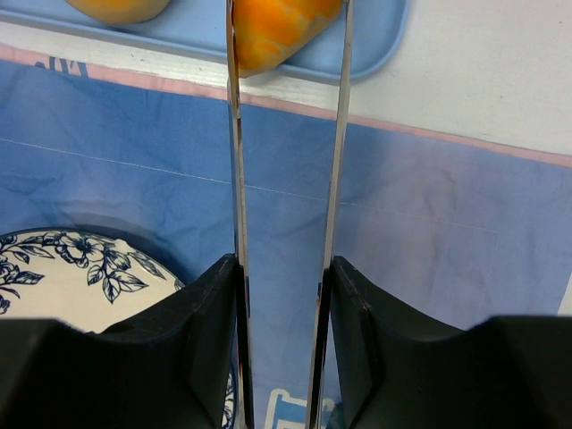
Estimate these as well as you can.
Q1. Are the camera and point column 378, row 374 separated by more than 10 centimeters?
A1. Nope.

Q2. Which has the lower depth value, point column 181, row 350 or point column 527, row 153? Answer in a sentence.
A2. That would be point column 181, row 350.

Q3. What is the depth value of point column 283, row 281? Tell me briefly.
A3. Looks like 23.1 centimeters.

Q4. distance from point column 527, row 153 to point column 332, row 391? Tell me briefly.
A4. Estimated: 20.2 centimeters.

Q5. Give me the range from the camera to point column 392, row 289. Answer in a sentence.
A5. It's about 23.1 centimeters away.

